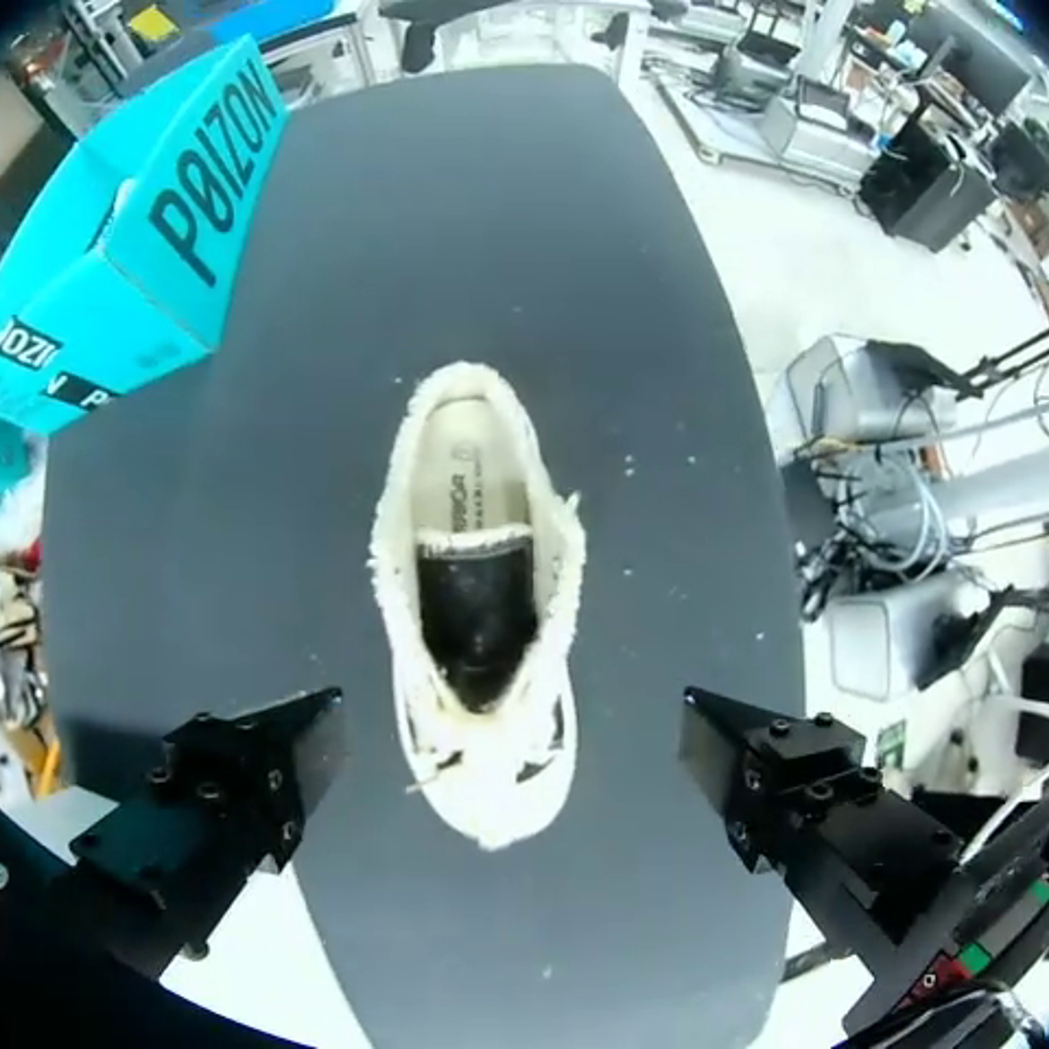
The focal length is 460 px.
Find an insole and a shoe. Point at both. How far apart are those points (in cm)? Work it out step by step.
Insole: pixel (466, 490), depth ≈ 25.0 cm
Shoe: pixel (477, 536), depth ≈ 20.2 cm
Difference across the image ≈ 2.7 cm
Depth difference = 25.0 - 20.2 = 4.8 cm
Distance = √(difference across the image² + depth difference²) = √(2.7² + 4.8²) = 5.5 cm
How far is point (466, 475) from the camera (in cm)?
25.0
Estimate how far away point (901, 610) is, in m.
0.691
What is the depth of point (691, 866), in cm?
24.7
